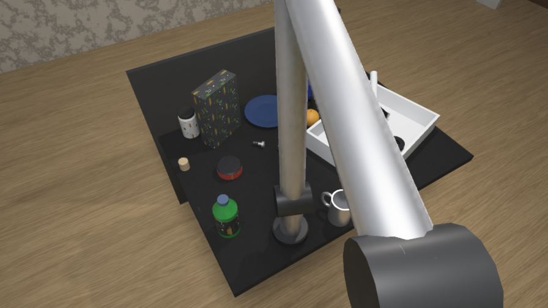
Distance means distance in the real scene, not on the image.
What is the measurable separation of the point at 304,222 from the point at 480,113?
2.006 meters

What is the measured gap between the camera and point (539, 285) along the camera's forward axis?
1567mm

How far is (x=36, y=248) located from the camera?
1.693m

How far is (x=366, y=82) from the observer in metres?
0.347

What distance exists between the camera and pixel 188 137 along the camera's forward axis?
48.10 inches

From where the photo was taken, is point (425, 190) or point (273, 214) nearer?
point (273, 214)

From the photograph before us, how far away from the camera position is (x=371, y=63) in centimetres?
274.1

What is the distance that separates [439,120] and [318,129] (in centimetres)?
147.6

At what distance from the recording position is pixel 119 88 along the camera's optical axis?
8.303ft

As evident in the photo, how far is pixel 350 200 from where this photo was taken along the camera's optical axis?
29.7 cm

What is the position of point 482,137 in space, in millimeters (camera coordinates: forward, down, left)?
(2192, -111, -1383)

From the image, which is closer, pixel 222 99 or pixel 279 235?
pixel 279 235

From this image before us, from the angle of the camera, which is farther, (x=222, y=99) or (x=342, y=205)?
(x=222, y=99)

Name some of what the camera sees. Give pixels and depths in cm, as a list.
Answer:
- can (229,167): 109.6 cm
- bottle (226,216): 88.6 cm
- plate (262,110): 132.2 cm
- box (217,108): 109.6 cm

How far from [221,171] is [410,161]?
0.654 m

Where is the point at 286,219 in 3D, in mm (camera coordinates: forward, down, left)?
(871, 171, -33)

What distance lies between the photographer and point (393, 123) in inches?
50.17

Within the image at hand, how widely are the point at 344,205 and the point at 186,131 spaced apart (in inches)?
24.01
